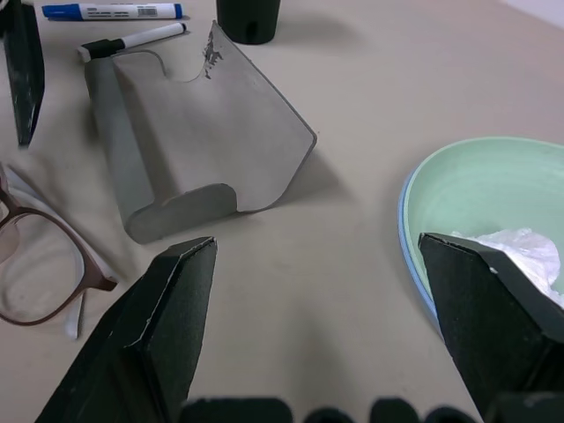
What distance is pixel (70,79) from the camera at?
Close to 26.8 cm.

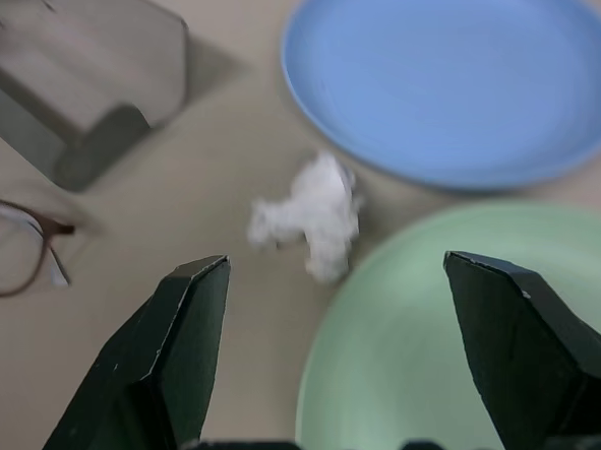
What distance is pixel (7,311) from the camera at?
Close to 18.7 cm.

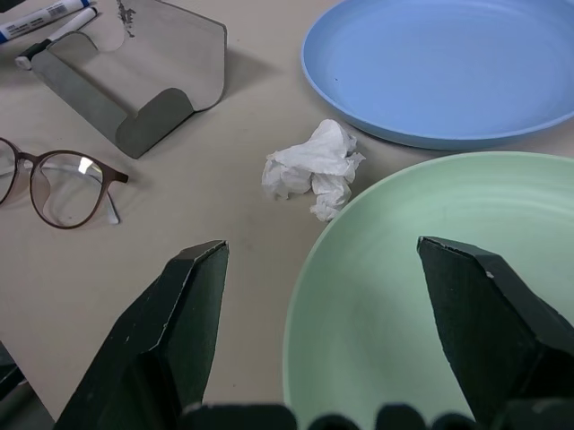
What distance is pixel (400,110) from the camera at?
Close to 22.9 cm.

